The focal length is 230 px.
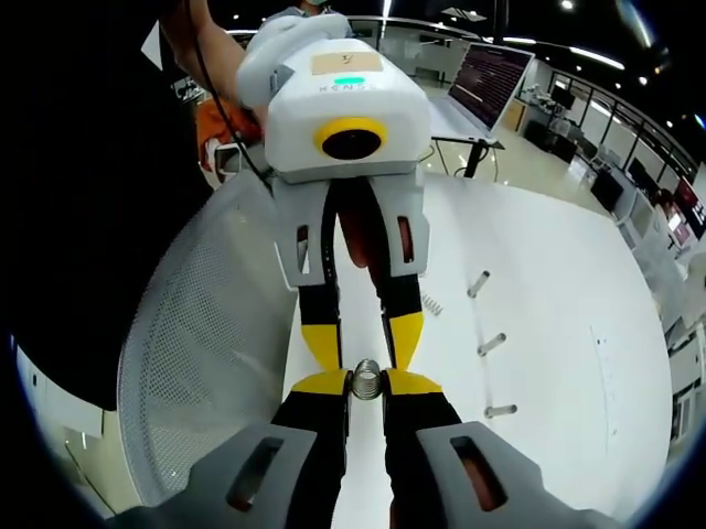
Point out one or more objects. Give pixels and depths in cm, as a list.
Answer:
- spring [367,379]: 11.7 cm

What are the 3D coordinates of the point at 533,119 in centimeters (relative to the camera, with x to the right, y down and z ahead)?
(326.4, -285.2, 283.4)

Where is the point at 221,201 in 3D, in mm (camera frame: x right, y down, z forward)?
(-173, -84, 243)

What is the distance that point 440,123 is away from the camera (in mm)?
433

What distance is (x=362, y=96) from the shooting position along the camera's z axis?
59mm

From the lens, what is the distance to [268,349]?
32.0 cm

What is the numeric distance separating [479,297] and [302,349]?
0.274 m

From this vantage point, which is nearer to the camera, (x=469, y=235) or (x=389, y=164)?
(x=389, y=164)

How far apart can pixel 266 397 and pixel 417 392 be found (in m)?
0.316

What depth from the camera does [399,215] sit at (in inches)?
4.89

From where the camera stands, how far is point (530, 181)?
210.3 cm

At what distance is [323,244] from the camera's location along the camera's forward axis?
5.03 inches

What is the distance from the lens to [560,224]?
1.548 feet

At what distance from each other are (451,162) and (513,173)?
0.836m

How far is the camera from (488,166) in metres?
2.184

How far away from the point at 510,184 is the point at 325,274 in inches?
102.75

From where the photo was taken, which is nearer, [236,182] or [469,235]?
[236,182]
